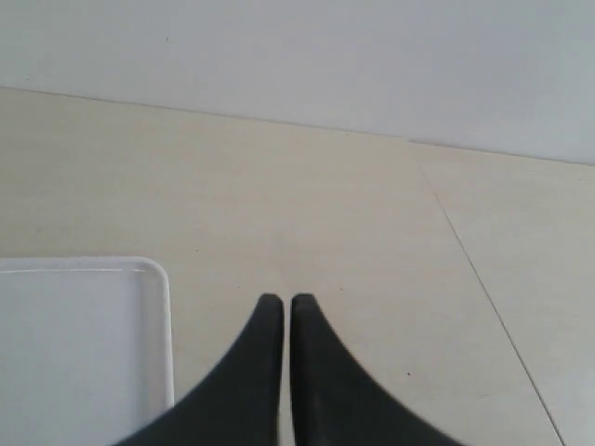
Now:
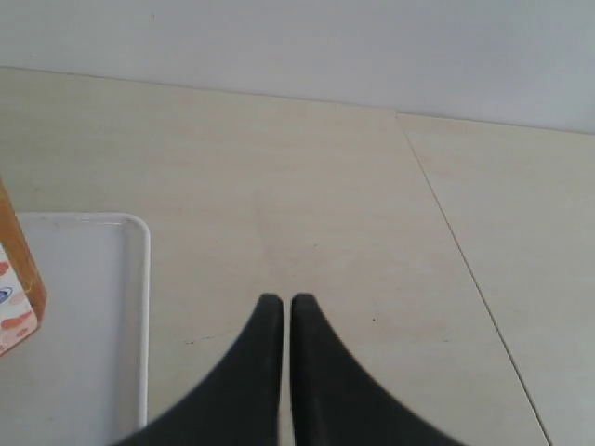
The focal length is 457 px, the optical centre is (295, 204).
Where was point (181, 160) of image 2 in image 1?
[195, 195]
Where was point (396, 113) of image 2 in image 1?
[409, 143]
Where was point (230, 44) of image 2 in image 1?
[245, 71]
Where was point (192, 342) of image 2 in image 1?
hidden
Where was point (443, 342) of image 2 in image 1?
[480, 398]
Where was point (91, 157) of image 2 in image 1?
[99, 192]
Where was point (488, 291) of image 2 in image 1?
[518, 338]
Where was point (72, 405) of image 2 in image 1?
out of view
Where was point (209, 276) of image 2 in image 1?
[233, 328]
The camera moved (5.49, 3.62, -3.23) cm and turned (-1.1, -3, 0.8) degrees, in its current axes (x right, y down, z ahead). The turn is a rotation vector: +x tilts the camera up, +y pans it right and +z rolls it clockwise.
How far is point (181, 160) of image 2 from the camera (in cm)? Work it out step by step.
In image 1: (195, 195)
Lens distortion: small
Without the rotation = (195, 195) rotated by (1.1, 3, -0.8) degrees = (220, 188)
Parallax in x = 220 - 181 = 39 px
Pixels from centre = 220 - 295 = -75 px
Depth = (focal length * move right - pixels from centre * move ahead) / parallax = (457 * 5.49 - (-75) * (-3.23)) / 39 = (2508.93 - 242.25) / 39 = 2266.68 / 39 = 58.1 cm
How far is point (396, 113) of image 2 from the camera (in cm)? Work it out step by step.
In image 1: (409, 143)
Lens distortion: small
Without the rotation = (409, 143) rotated by (1.1, 3, -0.8) degrees = (434, 131)
Parallax in x = 434 - 396 = 38 px
Pixels from centre = 434 - 295 = 139 px
Depth = (focal length * move right - pixels from centre * move ahead) / parallax = (457 * 5.49 - 139 * (-3.23)) / 38 = (2508.93 - (-448.97)) / 38 = 2957.9 / 38 = 77.8 cm
